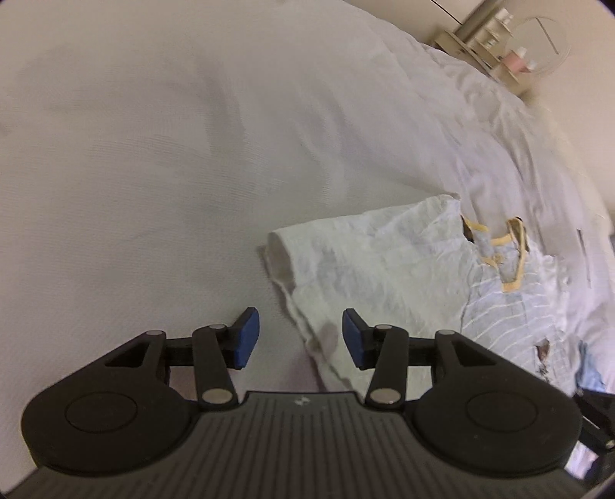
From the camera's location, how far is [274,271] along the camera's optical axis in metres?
0.15

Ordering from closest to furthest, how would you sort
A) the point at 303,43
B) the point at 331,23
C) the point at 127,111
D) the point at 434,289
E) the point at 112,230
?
the point at 112,230 → the point at 127,111 → the point at 434,289 → the point at 303,43 → the point at 331,23

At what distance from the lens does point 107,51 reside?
15.1cm

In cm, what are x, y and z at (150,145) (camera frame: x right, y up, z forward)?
(-9.3, 6.6, 14.2)

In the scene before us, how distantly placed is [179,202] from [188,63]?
5.55 inches

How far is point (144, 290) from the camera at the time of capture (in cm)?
11.5

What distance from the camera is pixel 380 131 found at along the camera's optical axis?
0.913 ft

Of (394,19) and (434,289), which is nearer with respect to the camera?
(434,289)

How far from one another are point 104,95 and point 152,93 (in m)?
0.04

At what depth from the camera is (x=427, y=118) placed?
380mm

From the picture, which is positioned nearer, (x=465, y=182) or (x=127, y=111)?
(x=127, y=111)

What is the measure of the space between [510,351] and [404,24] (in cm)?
181.2

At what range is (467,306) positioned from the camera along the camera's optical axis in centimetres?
23.0

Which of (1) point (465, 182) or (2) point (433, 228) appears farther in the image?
(1) point (465, 182)

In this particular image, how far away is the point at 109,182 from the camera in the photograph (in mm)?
122

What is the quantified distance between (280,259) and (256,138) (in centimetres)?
9.0

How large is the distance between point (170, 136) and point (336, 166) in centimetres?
12.4

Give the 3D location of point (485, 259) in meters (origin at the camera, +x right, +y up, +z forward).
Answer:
(0.208, -0.004, 0.290)

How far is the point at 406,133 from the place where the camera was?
1.024 feet

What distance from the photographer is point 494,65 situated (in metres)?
1.20

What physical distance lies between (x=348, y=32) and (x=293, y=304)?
0.51m

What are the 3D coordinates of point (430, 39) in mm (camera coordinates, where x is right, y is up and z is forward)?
(778, 1380, 1306)

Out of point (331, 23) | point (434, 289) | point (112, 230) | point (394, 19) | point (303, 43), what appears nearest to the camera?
point (112, 230)
